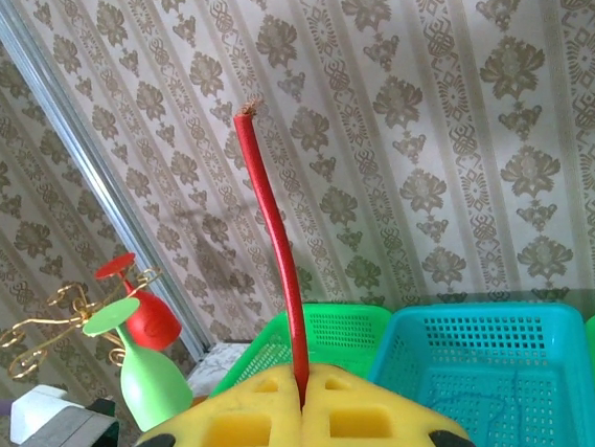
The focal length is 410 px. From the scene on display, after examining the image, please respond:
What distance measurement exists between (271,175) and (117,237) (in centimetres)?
42.2

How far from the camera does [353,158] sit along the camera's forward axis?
0.63 m

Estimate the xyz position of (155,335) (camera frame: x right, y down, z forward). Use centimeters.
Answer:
(-25.2, 19.8, 71.6)

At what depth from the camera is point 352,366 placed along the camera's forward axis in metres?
0.74

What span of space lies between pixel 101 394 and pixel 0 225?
0.39m

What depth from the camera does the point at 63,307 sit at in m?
0.79

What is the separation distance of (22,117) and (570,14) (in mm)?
884

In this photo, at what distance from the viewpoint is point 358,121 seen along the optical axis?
598 mm

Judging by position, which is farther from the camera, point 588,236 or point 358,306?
point 358,306

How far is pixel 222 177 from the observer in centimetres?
76.0

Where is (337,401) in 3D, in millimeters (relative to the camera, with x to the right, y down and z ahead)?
(7, 32, 73)

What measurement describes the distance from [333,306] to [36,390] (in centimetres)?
62.6

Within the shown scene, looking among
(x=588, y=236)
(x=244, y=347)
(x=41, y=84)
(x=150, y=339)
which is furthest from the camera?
(x=244, y=347)

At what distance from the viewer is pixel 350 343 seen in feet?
2.55

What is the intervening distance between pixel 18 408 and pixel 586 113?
1.934ft

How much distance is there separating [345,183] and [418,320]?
25.2 centimetres

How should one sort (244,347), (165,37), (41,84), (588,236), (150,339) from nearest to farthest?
(588,236) < (165,37) < (150,339) < (41,84) < (244,347)

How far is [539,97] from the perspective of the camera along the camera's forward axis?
48.9 centimetres

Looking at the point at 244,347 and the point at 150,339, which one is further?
the point at 244,347

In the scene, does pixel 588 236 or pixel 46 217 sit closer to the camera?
pixel 588 236

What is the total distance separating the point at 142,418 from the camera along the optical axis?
539mm

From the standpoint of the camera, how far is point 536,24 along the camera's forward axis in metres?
0.46

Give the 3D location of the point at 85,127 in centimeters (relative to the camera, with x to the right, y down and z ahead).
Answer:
(-43.9, -19.9, 84.0)
